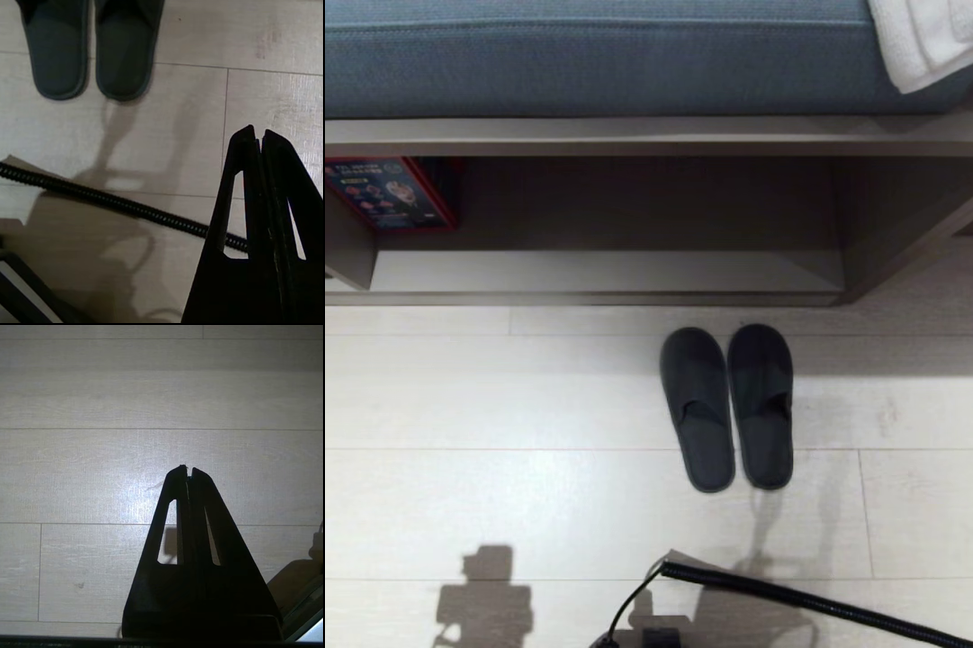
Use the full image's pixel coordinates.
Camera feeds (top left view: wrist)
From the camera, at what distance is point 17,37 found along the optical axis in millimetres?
621

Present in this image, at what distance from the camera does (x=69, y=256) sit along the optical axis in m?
0.606

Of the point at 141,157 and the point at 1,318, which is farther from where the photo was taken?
the point at 141,157

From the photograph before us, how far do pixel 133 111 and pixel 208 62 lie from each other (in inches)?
5.31

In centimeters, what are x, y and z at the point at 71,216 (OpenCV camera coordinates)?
(-12.9, 8.1, 60.8)

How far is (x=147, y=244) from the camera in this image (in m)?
0.590

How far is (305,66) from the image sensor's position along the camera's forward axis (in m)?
0.563

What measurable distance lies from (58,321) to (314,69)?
0.471 meters

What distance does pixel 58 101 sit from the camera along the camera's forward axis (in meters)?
0.612

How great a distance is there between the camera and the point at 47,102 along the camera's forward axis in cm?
61.5

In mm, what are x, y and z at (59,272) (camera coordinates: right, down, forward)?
(-145, 162, 607)

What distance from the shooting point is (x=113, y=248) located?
1.960ft

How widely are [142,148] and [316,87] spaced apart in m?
0.278

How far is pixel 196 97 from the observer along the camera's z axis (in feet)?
1.915

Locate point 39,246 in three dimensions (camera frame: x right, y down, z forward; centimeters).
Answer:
(-17.5, 12.5, 61.2)

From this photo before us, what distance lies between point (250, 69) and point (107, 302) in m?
0.407

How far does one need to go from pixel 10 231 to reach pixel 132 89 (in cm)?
27.5

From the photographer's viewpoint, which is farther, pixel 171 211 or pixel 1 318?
pixel 171 211

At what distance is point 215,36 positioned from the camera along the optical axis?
583 millimetres
